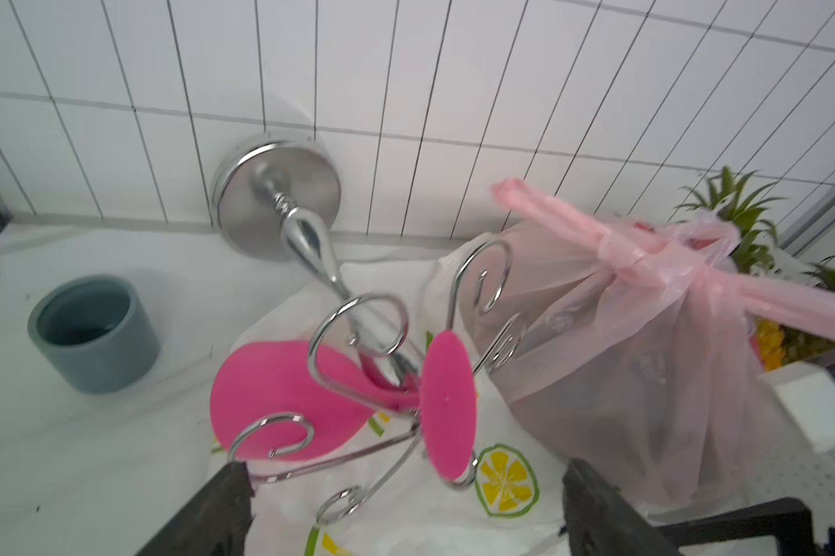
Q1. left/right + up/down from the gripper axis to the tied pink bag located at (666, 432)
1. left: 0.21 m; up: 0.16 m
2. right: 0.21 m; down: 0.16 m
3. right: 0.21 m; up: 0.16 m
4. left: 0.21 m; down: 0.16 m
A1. 2

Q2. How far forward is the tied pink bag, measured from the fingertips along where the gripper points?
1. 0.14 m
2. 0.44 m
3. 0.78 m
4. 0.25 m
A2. 1

